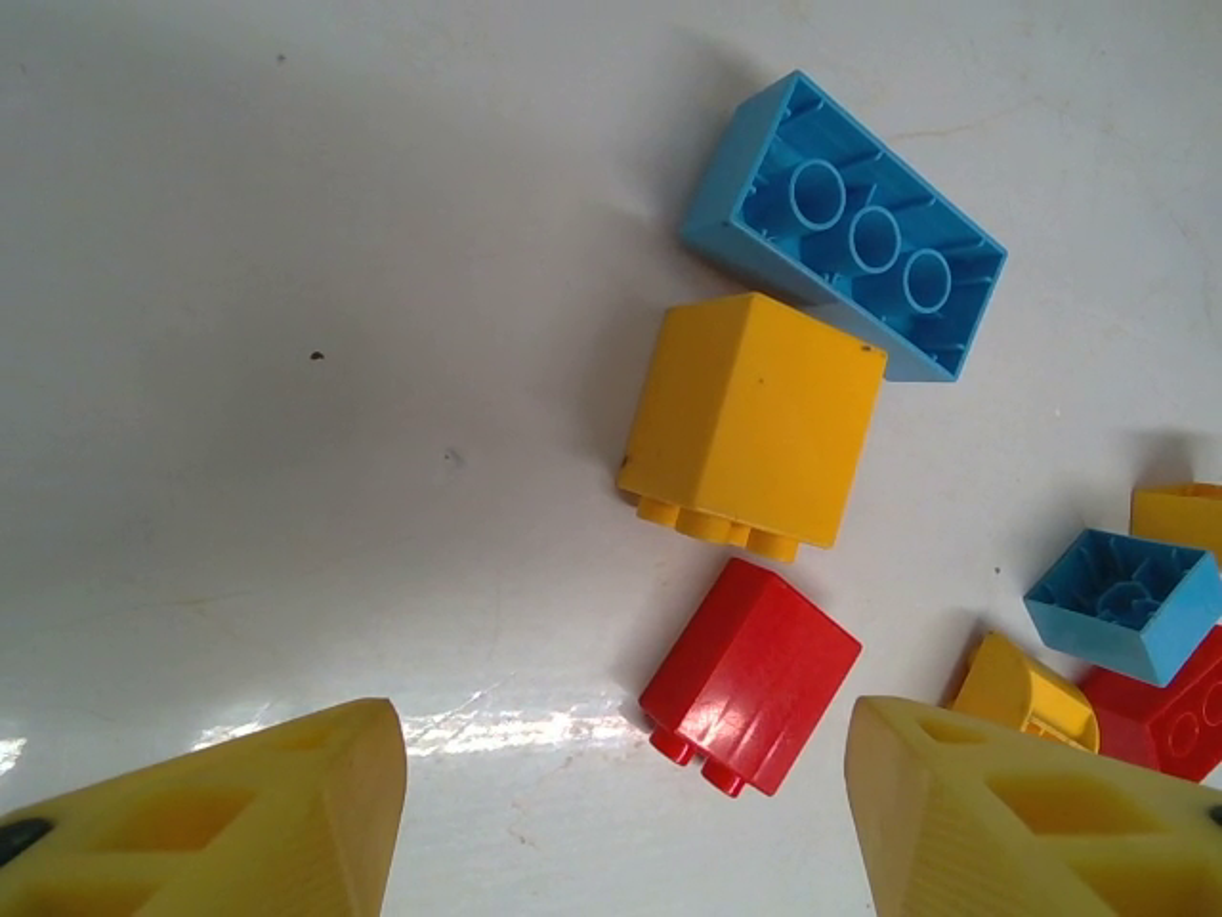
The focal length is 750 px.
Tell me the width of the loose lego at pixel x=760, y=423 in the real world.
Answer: About 4.4 cm, judging by the image.
